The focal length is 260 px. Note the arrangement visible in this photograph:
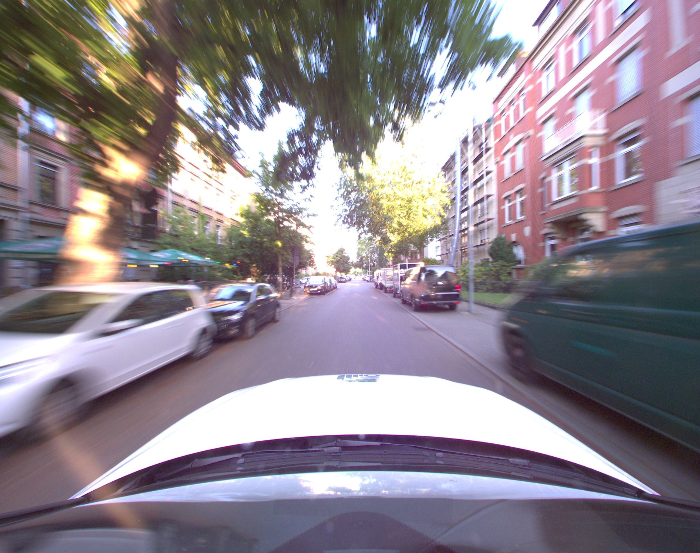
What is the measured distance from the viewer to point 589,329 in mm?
2574

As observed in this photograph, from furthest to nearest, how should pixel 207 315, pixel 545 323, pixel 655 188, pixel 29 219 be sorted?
1. pixel 29 219
2. pixel 655 188
3. pixel 207 315
4. pixel 545 323

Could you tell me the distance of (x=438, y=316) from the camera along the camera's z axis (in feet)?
32.1

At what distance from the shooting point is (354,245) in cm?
5717

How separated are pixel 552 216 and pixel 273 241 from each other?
18061mm

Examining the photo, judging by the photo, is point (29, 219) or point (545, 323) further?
point (29, 219)

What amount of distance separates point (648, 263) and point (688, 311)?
477mm

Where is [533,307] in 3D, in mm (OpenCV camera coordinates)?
(2350, 425, 3441)

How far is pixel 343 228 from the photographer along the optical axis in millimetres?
25232

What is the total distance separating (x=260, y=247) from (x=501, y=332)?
17.5m

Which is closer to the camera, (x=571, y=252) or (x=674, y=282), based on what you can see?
(x=674, y=282)

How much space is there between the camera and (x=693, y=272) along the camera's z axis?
1841mm

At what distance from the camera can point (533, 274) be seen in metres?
3.53

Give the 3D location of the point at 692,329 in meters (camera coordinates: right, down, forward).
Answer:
(2.30, 0.36, 1.78)

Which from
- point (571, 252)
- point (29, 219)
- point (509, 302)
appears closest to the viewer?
point (571, 252)

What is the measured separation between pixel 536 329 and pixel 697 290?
164cm

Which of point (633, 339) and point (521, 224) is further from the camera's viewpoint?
point (521, 224)

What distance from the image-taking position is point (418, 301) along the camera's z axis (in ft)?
35.1

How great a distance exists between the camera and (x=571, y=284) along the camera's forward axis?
2995 millimetres

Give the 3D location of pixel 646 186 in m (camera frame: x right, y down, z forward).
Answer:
(12.13, -3.62, 10.90)

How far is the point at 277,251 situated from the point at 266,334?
11.5 metres

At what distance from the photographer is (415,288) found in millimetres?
10950

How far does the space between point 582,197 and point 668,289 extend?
576 inches
